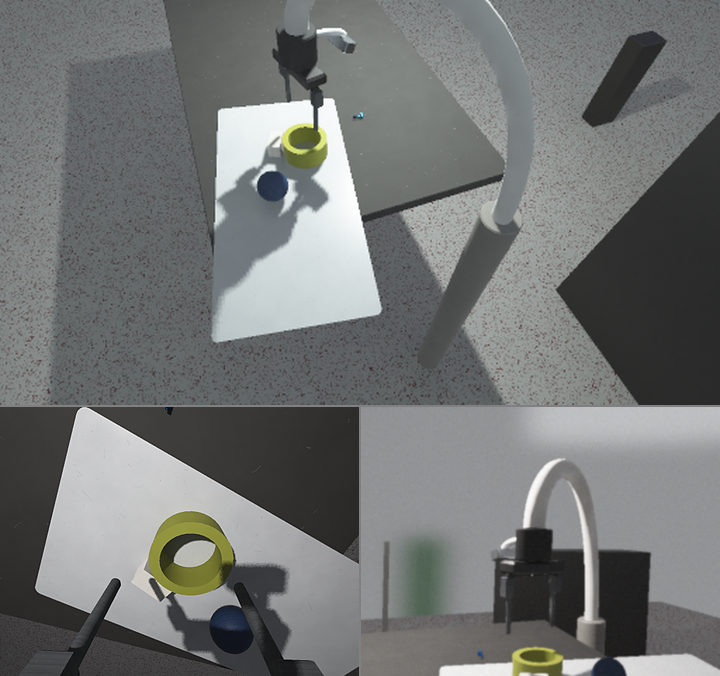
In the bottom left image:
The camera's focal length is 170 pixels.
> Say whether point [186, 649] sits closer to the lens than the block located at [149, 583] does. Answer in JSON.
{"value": false}
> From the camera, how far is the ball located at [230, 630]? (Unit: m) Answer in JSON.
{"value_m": 0.248}
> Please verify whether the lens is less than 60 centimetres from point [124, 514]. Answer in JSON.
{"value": true}
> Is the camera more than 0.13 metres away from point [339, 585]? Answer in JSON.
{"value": true}
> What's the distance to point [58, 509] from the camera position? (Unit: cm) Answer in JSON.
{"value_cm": 23.9}
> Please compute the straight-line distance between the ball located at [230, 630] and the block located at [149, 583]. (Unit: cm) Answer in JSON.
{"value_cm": 13.3}
